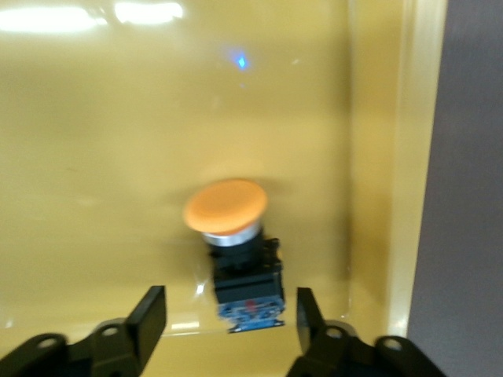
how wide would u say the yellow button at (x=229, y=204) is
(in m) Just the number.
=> 0.039
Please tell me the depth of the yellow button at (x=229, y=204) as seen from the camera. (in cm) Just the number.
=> 14.4
